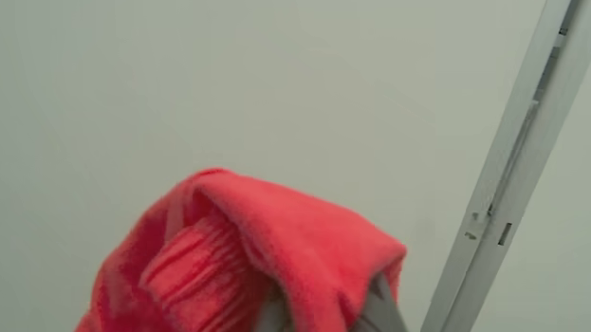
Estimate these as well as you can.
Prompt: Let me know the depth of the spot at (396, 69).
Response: I'd say 0.590m.

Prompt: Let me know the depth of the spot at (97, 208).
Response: I'd say 0.636m.

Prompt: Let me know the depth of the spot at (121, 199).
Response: I'd say 0.633m.

